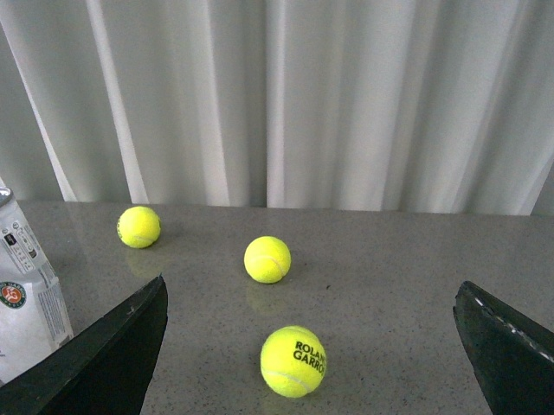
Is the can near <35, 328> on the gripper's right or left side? left
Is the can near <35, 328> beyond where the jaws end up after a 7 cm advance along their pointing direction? yes
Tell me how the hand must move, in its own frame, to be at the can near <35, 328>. left 23.0 cm / down 18.0 cm / forward 14.1 cm
